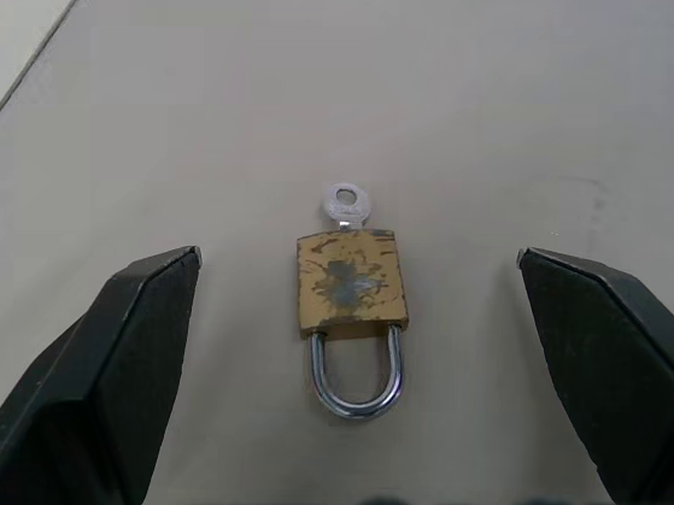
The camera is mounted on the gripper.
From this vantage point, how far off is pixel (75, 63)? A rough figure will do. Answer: Around 16 centimeters.
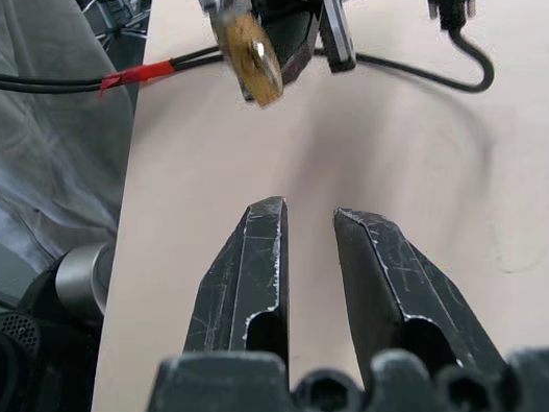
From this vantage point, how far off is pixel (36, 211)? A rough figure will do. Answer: Around 63 centimeters.
